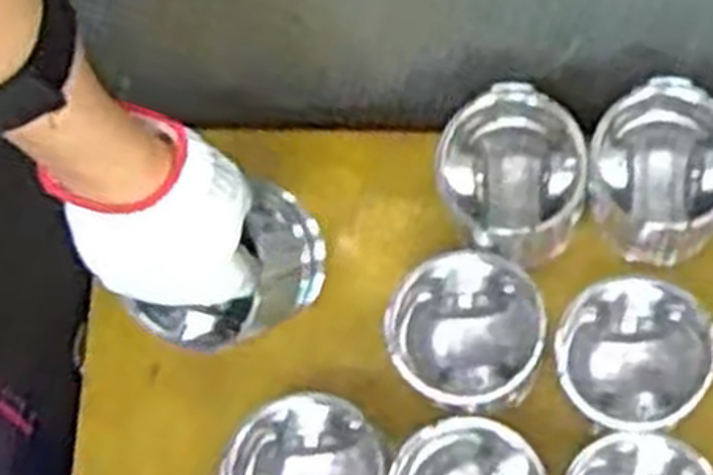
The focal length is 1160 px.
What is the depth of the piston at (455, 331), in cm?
70.6
